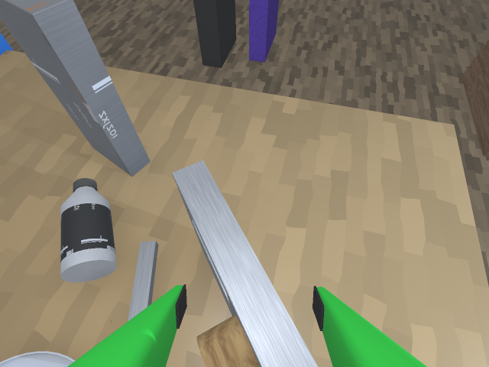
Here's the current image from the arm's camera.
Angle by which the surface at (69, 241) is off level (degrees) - 16 deg
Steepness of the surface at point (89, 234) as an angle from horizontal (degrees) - 27 deg
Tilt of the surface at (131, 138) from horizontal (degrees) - 90 deg
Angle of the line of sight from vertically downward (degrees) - 34 deg
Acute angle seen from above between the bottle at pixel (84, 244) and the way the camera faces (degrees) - 20 deg
